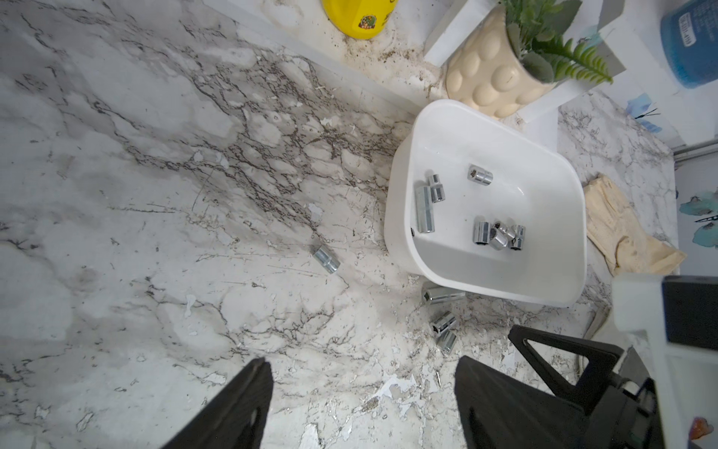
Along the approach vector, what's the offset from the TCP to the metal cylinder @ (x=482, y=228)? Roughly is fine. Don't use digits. Eight inches
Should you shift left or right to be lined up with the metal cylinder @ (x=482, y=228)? Right
